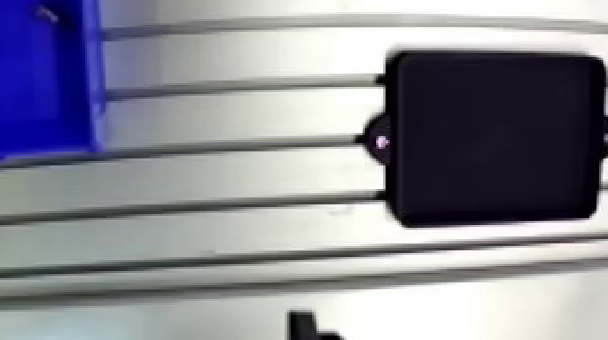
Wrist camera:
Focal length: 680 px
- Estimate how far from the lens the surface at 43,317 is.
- I'd say 56.1 cm.
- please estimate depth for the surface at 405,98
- 56.1 cm or so.
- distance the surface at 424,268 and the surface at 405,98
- Somewhere around 15.7 cm.
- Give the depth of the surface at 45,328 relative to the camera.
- The camera is 56.4 cm from the surface at 45,328.
